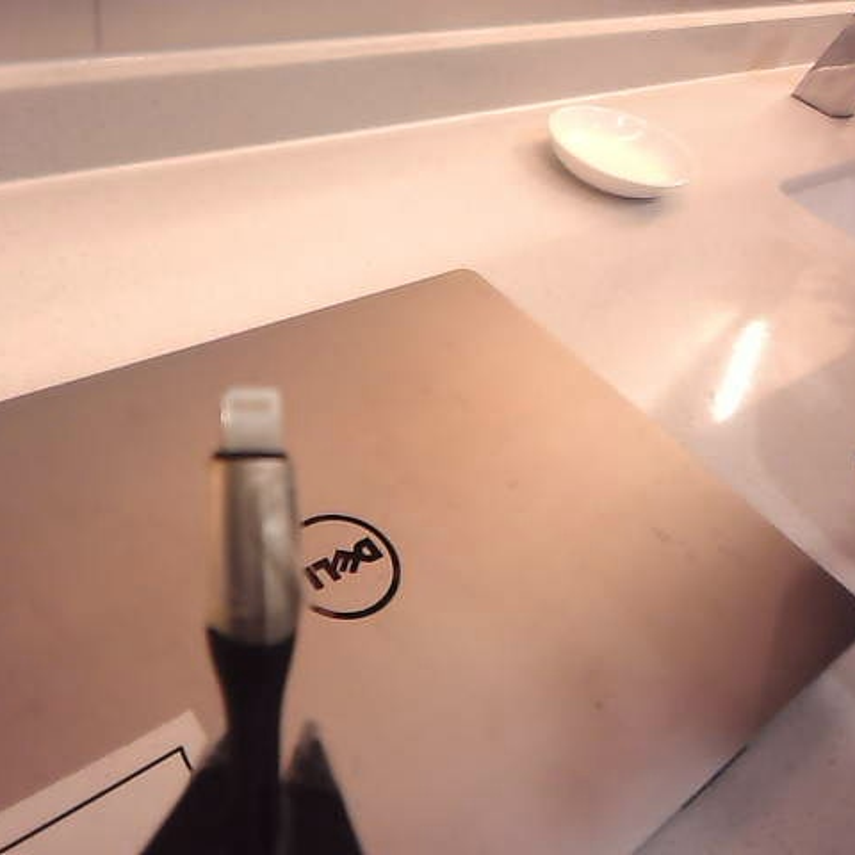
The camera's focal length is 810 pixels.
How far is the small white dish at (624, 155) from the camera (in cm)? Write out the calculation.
Physical span ≈ 9.8 cm
Edges: (548, 129), (689, 176)
Apparent span = √((689 − 548)² + (176 − 129)²) = 149 px
Distance = focal length × physical span ÷ apparent span = 810 × 9.8 ÷ 149 = 53.3 cm
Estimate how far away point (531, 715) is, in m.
0.24
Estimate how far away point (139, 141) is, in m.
0.43
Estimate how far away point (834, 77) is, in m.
0.71
